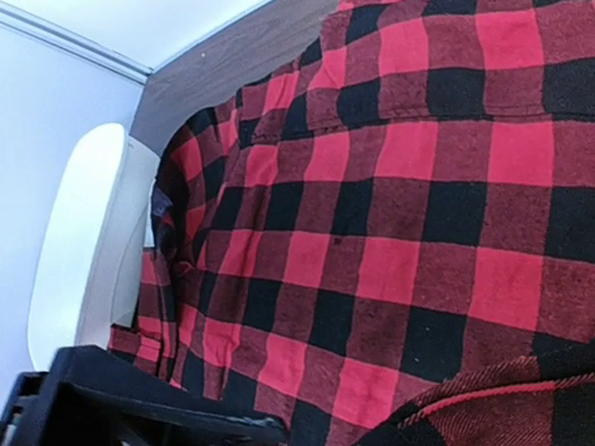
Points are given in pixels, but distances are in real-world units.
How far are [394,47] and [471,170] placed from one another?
0.360ft

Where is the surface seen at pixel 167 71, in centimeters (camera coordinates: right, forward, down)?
(-20.7, 66.0, -24.4)

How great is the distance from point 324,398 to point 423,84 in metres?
0.218

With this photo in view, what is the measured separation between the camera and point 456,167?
25.7cm

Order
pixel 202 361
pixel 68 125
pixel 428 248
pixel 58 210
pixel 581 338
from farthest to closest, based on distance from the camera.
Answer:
1. pixel 68 125
2. pixel 58 210
3. pixel 202 361
4. pixel 428 248
5. pixel 581 338

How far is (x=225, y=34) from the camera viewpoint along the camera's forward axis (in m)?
0.547

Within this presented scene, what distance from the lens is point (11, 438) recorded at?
0.115 meters

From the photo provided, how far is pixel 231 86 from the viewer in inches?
19.24

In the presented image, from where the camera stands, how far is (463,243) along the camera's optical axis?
0.240 metres

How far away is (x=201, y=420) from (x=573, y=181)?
0.209 metres

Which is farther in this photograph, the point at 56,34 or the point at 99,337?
the point at 56,34

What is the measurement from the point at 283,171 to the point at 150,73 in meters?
0.536

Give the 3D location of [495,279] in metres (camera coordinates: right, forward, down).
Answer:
(0.106, 0.220, 0.030)

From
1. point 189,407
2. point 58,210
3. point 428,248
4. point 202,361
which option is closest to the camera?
point 189,407

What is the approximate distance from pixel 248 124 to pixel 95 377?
32.1 cm

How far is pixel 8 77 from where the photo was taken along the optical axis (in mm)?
612

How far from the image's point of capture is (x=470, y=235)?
0.238 meters

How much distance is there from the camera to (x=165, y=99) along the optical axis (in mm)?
631

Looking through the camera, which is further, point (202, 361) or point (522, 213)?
point (202, 361)

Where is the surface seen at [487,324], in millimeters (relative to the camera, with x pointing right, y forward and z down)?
(101, 216, 53)

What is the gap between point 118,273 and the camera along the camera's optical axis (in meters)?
0.475

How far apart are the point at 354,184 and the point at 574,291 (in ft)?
0.551

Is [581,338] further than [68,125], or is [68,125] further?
[68,125]
